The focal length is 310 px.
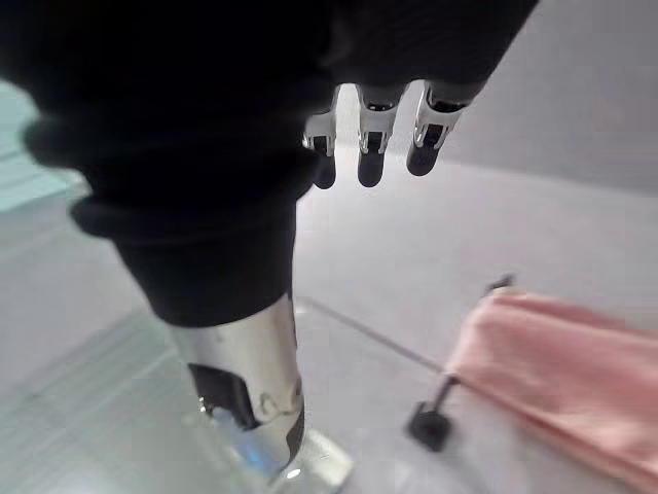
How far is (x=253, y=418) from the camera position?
0.06 m

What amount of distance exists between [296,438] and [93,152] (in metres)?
0.07

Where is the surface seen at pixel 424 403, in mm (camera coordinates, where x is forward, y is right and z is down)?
(532, 177, 254)

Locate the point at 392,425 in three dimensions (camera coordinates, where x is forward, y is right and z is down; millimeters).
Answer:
(508, 117, 278)

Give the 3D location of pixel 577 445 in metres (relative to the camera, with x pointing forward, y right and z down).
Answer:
(0.424, 0.358, 0.264)

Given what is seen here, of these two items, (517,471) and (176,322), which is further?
(517,471)

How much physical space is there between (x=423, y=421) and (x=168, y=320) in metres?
0.55

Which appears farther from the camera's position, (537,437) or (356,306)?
(356,306)

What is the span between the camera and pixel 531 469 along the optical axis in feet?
1.42

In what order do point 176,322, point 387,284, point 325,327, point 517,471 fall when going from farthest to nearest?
point 387,284
point 325,327
point 517,471
point 176,322

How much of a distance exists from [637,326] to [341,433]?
0.63 meters

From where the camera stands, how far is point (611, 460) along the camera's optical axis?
1.317ft

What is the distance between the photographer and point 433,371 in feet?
1.91

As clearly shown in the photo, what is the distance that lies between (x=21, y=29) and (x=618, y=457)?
0.63 m

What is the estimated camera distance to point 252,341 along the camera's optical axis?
56 millimetres

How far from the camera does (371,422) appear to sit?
0.52 meters

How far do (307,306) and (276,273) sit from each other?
728 mm

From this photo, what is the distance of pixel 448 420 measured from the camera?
1.648 feet

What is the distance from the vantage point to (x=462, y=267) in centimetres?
83.1

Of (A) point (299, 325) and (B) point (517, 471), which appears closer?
(B) point (517, 471)

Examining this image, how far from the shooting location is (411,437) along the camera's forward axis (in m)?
0.49

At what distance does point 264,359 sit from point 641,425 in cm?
60.7

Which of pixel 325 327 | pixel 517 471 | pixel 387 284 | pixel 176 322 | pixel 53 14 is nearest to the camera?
pixel 53 14
